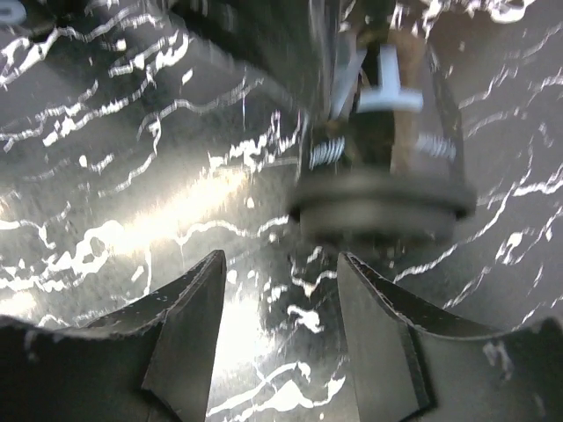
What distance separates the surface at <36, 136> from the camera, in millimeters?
251
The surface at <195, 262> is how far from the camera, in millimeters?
225
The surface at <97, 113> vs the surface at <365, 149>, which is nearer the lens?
surface at <365, 149>
